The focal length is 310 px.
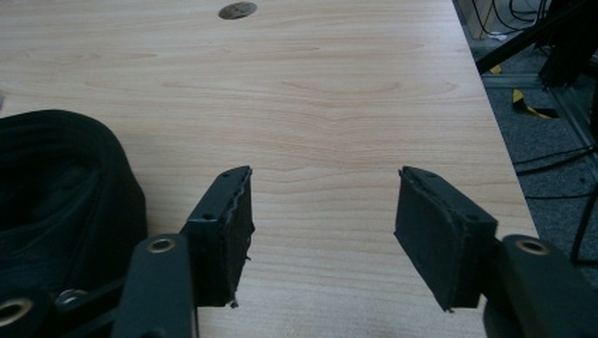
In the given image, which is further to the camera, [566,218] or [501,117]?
[501,117]

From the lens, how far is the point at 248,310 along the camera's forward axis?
0.149 meters

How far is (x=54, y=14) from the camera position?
452 millimetres

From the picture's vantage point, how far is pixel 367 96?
0.243m

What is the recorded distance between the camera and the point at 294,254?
16.5 centimetres

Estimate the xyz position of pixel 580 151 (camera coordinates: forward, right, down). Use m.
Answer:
(0.900, 0.833, -0.051)

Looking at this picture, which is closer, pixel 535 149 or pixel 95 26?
pixel 95 26

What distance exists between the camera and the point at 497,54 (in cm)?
101.8

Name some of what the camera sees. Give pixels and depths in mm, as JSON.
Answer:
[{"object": "cap", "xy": [64, 203], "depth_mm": 196}]

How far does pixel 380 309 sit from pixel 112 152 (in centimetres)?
15.6

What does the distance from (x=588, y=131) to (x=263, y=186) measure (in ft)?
3.824

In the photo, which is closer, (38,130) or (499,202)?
(499,202)

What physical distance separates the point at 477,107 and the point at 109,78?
0.339 meters

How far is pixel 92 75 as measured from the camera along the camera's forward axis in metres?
0.319

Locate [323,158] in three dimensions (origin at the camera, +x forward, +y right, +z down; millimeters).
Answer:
(206, 17, -7)

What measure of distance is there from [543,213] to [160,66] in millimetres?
957

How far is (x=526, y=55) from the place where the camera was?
1.211 m

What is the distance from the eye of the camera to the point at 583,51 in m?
0.942
